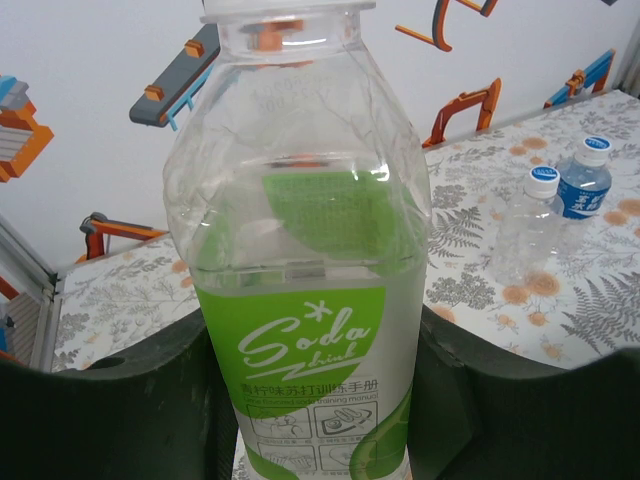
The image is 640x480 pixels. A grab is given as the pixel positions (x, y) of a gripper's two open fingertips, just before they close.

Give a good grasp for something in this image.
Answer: [[496, 194], [574, 197]]

